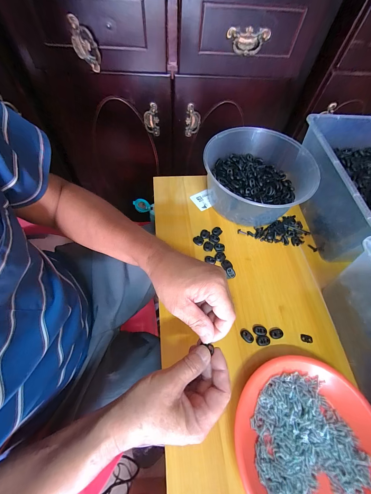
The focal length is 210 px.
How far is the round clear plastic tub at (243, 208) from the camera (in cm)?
46.7
